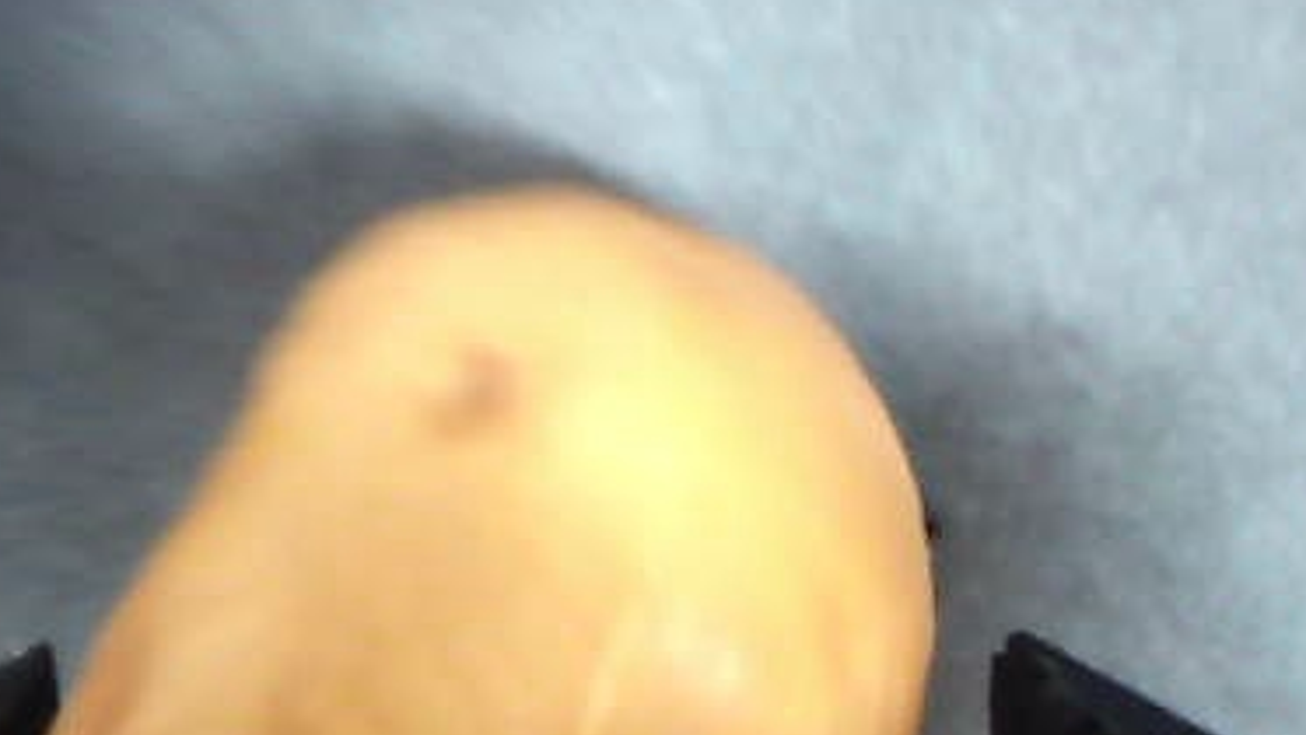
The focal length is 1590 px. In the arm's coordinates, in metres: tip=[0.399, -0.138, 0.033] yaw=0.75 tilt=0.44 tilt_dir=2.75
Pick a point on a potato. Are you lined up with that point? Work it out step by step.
Potato: at (474, 719)
Where the gripper would land: (529, 695)
Error right in the image ≈ 0.005 m (measured parallel to the ground, though from here the point appears left of the landing spot)
Error up in the image ≈ 0.005 m
Image right, in the arm's axes = (cos(yaw), sin(yaw)) = (cos(0.75), sin(0.75)) = (0.732, 0.682)
Image up, in the arm's axes = (-sin(yaw), cos(yaw)) = (-0.682, 0.732)
Move = error right × image right + error up × image up = 0.005 × (0.732, 0.682) + 0.005 × (-0.682, 0.732) = (0.000, 0.007) m
New position = tip + move = (0.399, -0.138) + (0.000, 0.007) = (0.399, -0.131) m
Distance to move = √(0.000² + 0.007²) = 0.007 m
Lined up (within 0.02 m)? 0.007 < 0.02, so yes
